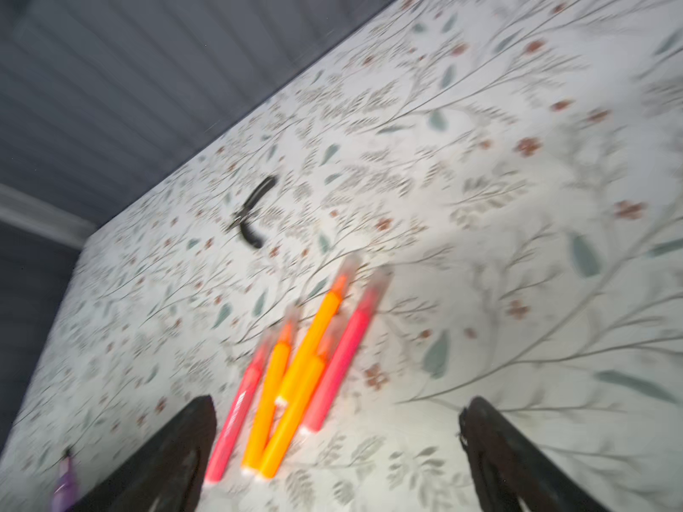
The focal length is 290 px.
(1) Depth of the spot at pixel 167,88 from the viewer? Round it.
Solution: Looks like 51 centimeters.
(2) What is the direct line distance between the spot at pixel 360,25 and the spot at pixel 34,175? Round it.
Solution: Somewhere around 75 centimeters.
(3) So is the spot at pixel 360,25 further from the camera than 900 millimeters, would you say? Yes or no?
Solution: No.
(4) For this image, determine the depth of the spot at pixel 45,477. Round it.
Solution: Roughly 41 centimeters.
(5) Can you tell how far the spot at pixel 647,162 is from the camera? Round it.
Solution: Close to 18 centimeters.
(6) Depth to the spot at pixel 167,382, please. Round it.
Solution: About 35 centimeters.
